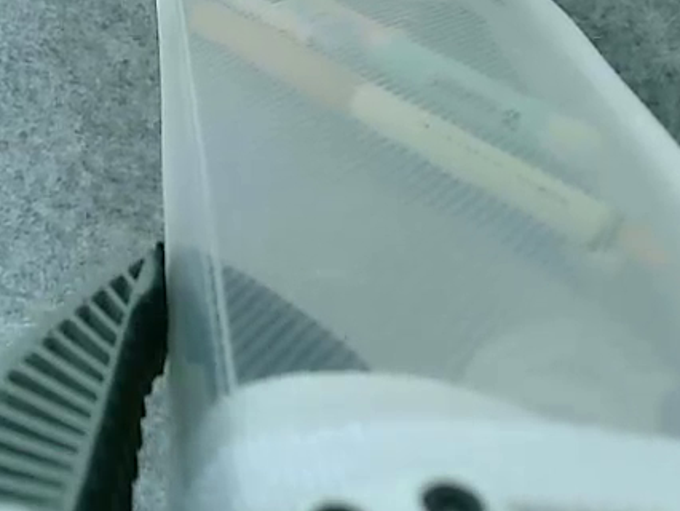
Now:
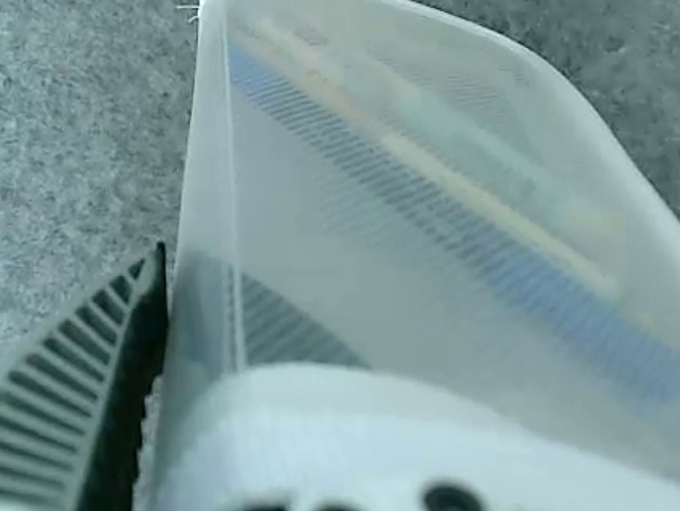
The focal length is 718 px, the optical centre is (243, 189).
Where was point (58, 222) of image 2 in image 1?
[29, 201]
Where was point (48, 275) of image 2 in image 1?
[25, 254]
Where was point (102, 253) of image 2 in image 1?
[77, 228]
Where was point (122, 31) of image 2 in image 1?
[73, 0]
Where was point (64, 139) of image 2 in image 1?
[27, 116]
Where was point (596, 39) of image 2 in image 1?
out of view
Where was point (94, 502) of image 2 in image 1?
on the gripper
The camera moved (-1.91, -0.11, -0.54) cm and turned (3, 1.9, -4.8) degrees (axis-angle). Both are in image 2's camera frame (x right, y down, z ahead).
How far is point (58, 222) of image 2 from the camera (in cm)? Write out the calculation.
In image 1: (29, 201)
Lens distortion: small
Without the rotation = (29, 201) rotated by (-3, -1.9, 4.8) degrees = (1, 220)
Shift in x = 1 - 58 = -57 px
Pixels from centre = 1 - 243 = -242 px
Depth = (focal length * move right - pixels from centre * move ahead) / shift = (718 * (-1.91) - (-242) * (-0.54)) / (-57) = (-1371.38 - 130.68) / (-57) = -1502.06 / (-57) = 26.4 cm
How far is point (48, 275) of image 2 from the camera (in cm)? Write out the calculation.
In image 1: (25, 254)
Lens distortion: small
Without the rotation = (25, 254) rotated by (-3, -1.9, 4.8) degrees = (-9, 273)
Shift in x = -9 - 48 = -57 px
Pixels from centre = -9 - 243 = -252 px
Depth = (focal length * move right - pixels from centre * move ahead) / shift = (718 * (-1.91) - (-252) * (-0.54)) / (-57) = (-1371.38 - 136.08) / (-57) = -1507.46 / (-57) = 26.4 cm
